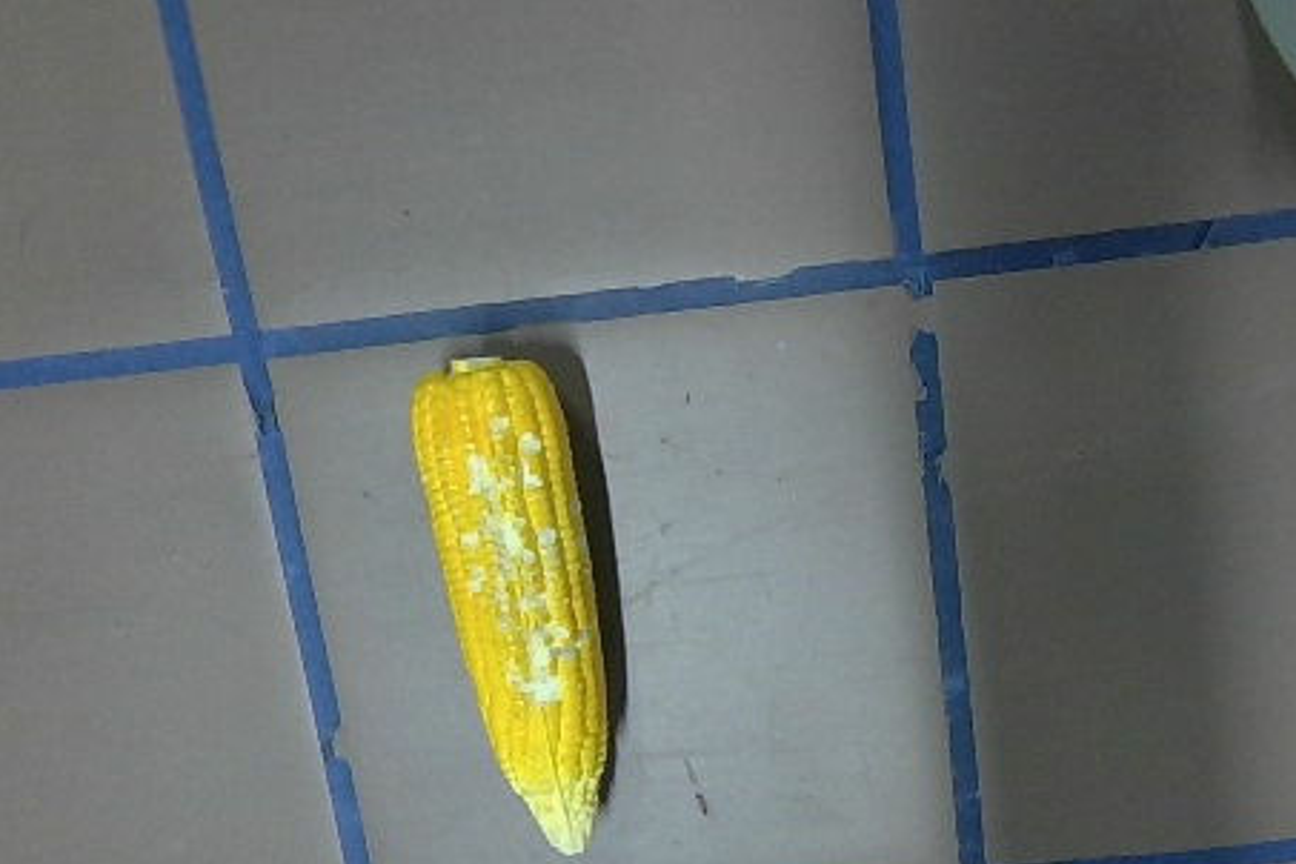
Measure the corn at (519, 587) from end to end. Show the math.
Real size: about 18.4 cm
Endpoints: (473, 357), (573, 854)
Size in pixels = sqrt((573 - 473)^2 + (854 - 357)^2) = 507 px
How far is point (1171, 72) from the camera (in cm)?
44.7
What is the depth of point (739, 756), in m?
0.508
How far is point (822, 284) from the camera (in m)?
0.465
